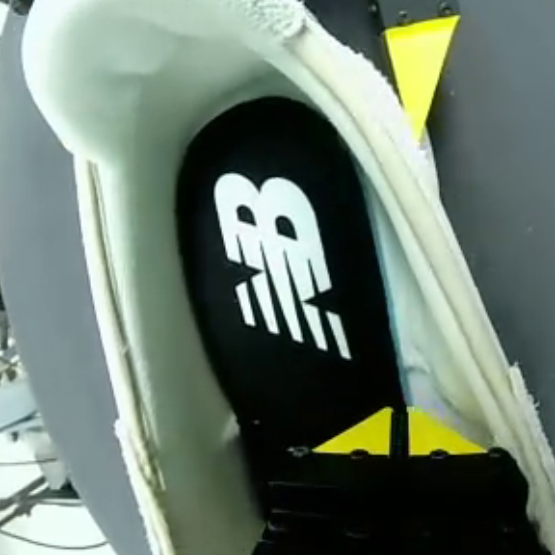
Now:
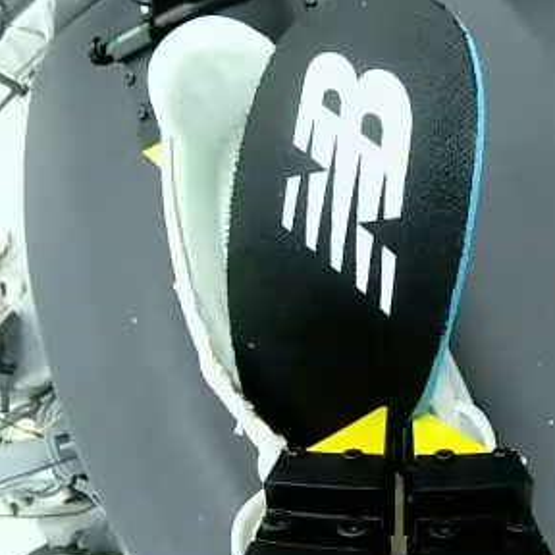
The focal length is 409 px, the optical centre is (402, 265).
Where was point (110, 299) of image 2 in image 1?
[85, 300]
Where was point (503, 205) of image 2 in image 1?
out of view
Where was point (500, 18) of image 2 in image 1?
out of view
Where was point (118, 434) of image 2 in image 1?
[105, 448]
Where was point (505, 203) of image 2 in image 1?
out of view
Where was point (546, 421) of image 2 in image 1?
out of view
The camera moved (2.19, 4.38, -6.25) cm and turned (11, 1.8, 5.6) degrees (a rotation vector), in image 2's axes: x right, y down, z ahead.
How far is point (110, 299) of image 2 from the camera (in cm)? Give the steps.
In image 1: (85, 300)
Lens distortion: too large to triangulate
Estimated depth ≈ 21.8 cm
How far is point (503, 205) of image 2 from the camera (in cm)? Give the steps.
In image 1: out of view, so can't triangulate
Estimated depth ≈ 21.2 cm
